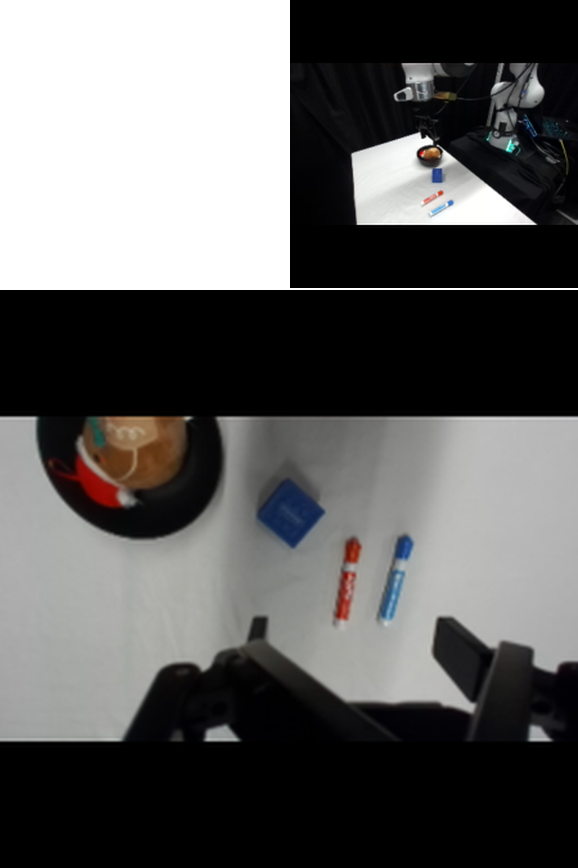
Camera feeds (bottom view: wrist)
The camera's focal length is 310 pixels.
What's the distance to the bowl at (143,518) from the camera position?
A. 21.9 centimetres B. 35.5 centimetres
B
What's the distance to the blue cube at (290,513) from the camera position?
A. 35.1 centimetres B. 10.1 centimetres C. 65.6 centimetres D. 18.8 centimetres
A
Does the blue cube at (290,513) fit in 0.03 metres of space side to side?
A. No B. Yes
A
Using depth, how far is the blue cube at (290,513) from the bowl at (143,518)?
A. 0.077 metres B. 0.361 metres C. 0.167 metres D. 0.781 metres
C
